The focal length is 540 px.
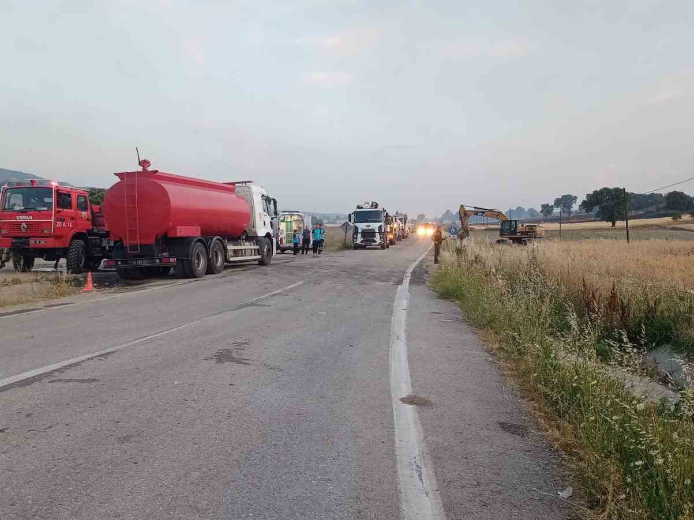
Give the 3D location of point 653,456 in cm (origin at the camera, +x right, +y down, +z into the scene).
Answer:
(197, 127, 365)

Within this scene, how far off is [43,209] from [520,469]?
17695mm

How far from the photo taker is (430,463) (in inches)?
154

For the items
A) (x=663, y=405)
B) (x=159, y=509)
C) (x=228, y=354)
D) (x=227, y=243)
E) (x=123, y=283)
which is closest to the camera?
(x=159, y=509)

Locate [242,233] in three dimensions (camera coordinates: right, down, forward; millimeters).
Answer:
(-4393, -1100, 22254)

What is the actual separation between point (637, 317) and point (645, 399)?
14.7ft

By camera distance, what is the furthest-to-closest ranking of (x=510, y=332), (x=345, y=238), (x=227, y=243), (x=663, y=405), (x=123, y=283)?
(x=345, y=238) > (x=227, y=243) > (x=123, y=283) > (x=510, y=332) > (x=663, y=405)

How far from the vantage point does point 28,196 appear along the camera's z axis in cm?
1723

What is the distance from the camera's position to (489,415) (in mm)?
5060

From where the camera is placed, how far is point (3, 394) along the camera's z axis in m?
4.91

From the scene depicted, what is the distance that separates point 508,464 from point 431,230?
7689 cm

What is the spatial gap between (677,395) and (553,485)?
320cm

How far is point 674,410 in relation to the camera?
16.3 feet

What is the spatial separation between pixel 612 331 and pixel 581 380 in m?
3.92

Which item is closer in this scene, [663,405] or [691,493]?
[691,493]

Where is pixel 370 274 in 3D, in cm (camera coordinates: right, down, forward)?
(84, 52, 1999)

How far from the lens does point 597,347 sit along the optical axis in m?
7.75

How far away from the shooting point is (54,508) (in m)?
2.91

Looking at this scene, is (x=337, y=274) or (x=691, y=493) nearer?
(x=691, y=493)

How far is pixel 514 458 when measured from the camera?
4109 mm

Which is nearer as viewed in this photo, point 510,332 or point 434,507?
point 434,507

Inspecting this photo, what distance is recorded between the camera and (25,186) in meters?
17.2

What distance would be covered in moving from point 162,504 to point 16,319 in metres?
8.18
